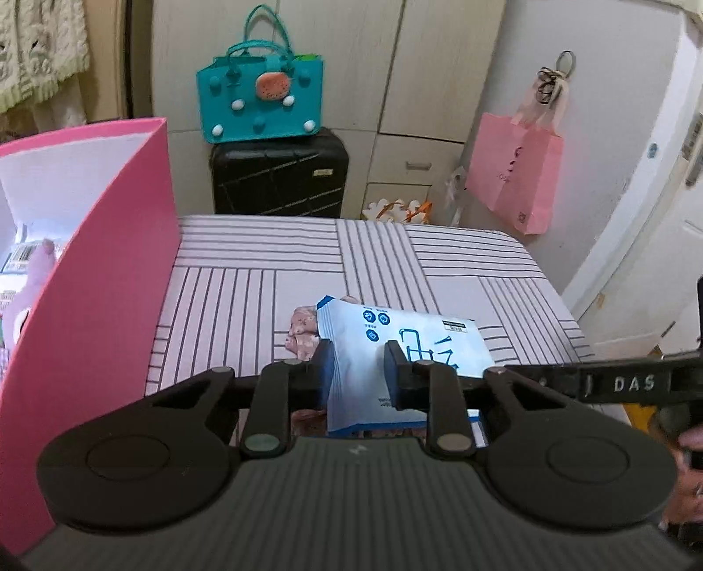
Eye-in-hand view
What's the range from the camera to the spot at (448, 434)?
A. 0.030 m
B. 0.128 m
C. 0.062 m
C. 0.062 m
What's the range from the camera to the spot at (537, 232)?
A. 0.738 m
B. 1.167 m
A. 0.738 m
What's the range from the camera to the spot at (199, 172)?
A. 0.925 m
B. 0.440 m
A. 0.925 m
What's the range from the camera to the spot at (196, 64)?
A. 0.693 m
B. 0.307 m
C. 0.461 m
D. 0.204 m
A. 0.693 m
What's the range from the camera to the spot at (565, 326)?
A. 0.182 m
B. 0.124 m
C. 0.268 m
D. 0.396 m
C. 0.268 m
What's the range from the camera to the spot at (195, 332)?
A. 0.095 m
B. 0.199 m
B. 0.199 m
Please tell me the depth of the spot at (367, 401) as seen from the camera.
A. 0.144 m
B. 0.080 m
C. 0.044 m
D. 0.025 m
A. 0.144 m
